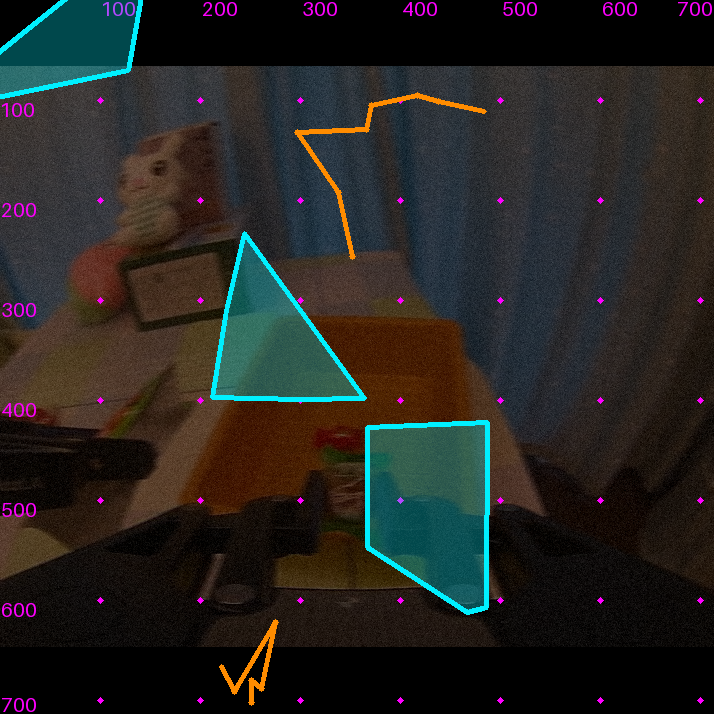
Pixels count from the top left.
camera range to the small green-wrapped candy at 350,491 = 133 millimeters
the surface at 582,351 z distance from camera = 938 millimeters
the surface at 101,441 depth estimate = 135 millimeters
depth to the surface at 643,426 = 873 millimeters
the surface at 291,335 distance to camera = 459 millimeters
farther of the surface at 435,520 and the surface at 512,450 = The surface at 512,450
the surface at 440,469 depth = 325 millimeters
